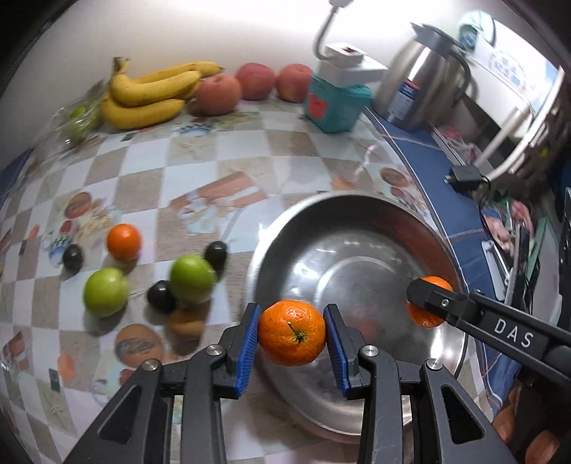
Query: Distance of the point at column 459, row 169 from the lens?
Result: 309 mm or so.
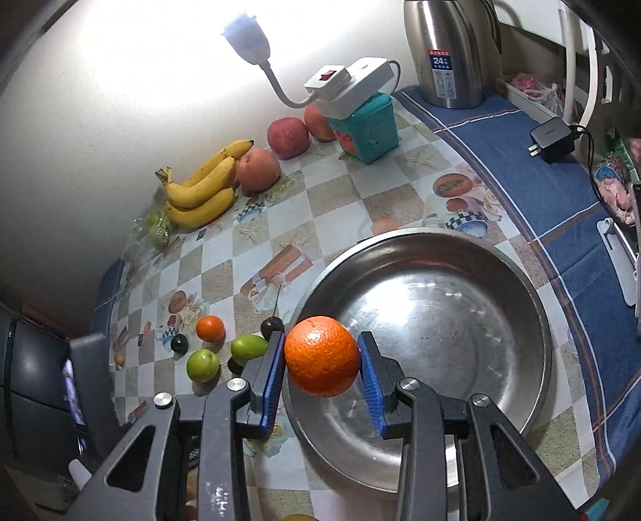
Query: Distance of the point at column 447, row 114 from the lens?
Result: 310 mm or so.
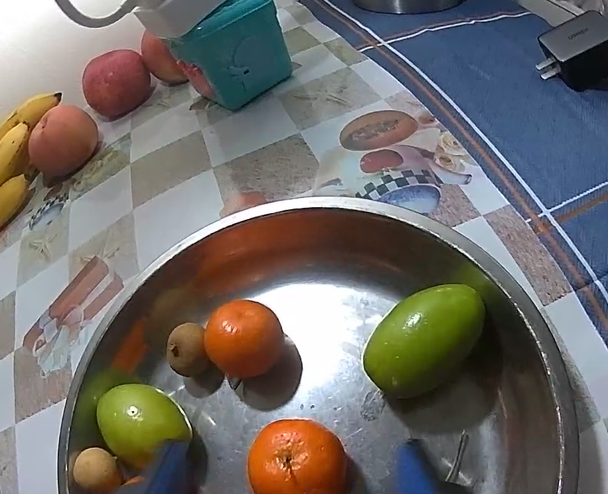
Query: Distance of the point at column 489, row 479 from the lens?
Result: 136 mm or so.
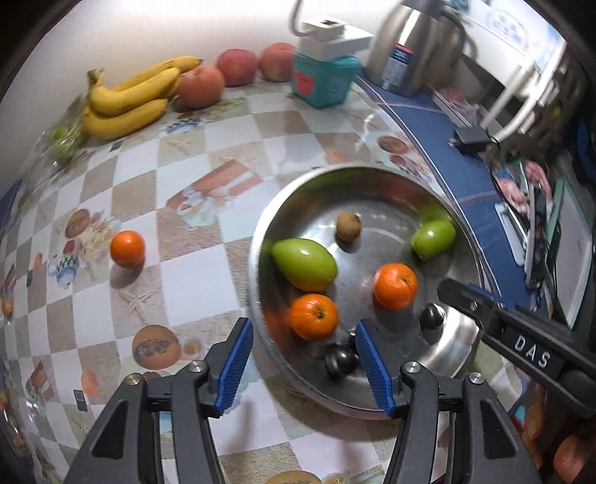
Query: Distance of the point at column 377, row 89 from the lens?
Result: 347 mm or so.
